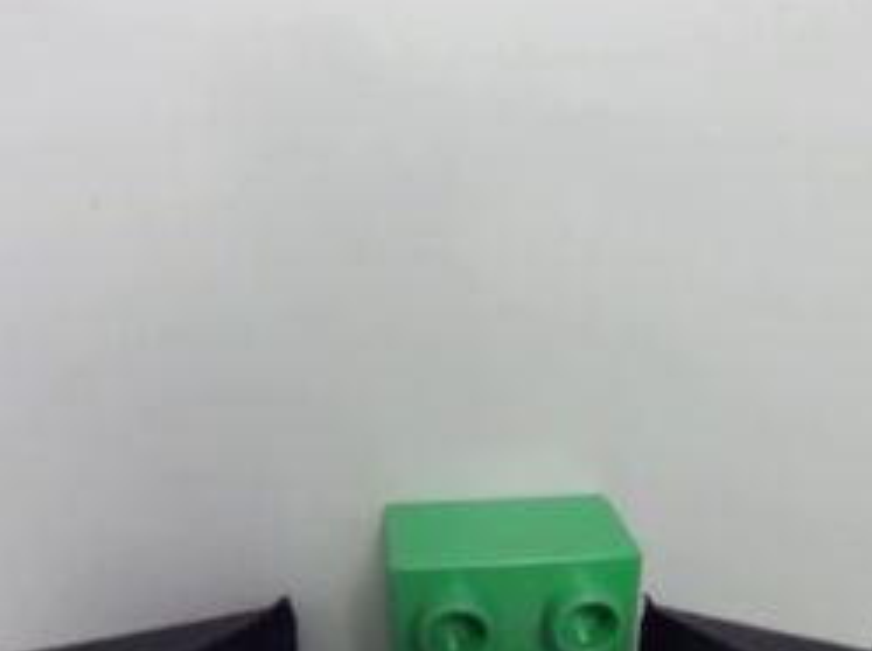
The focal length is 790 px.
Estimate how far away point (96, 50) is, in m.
0.088
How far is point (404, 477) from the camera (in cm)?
11.1
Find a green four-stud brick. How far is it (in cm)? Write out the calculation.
Pixel: (513, 624)
Endpoints: (386, 633), (631, 623)
Apparent size = √((631 − 386)² + (633 − 623)²) = 245 px
True size ≈ 3.0 cm
Depth = focal length × true size ÷ apparent size = 790 × 3.0 ÷ 245 = 9.7 cm
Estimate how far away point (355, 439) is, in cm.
10.8
